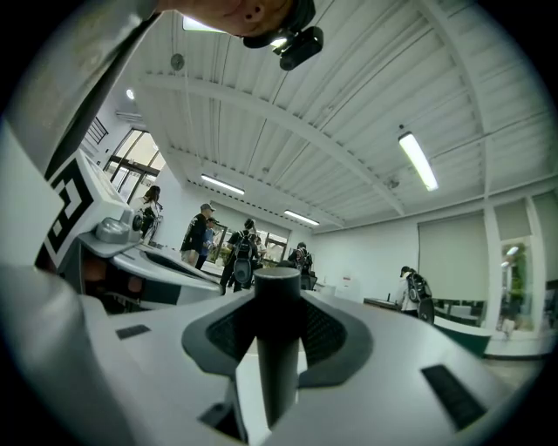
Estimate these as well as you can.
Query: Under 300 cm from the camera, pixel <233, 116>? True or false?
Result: True
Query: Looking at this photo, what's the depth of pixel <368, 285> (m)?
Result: About 2.832 m
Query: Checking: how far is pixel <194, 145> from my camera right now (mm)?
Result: About 2342 mm
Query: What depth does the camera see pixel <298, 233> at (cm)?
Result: About 536.6 cm
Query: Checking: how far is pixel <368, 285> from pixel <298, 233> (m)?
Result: About 3.176 m
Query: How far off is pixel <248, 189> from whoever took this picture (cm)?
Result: About 377.2 cm
